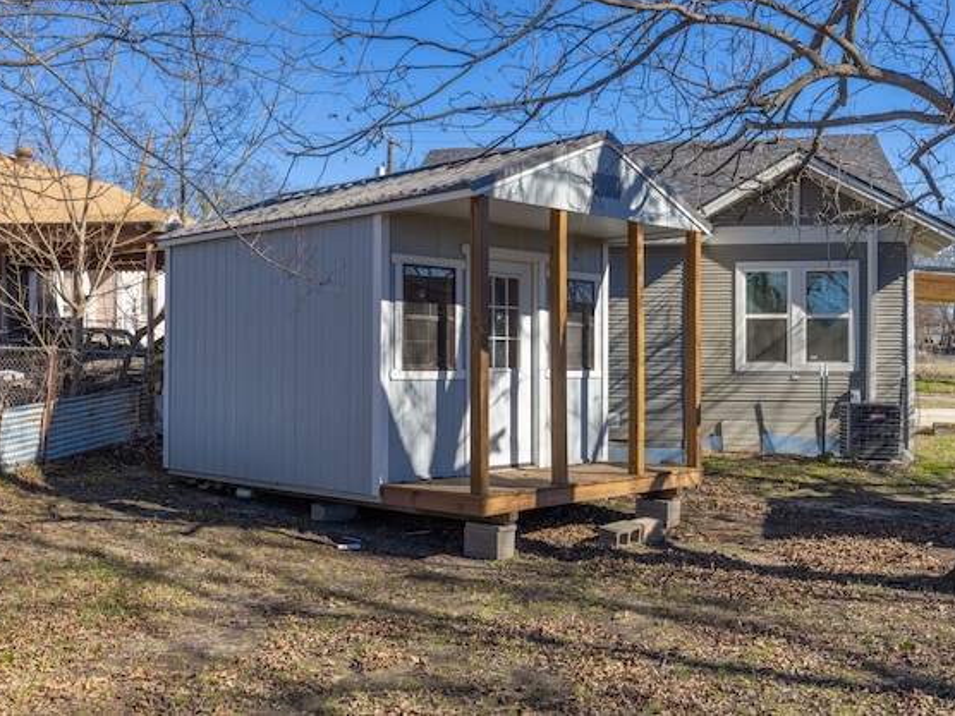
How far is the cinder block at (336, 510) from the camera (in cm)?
886.7
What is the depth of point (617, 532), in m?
8.297
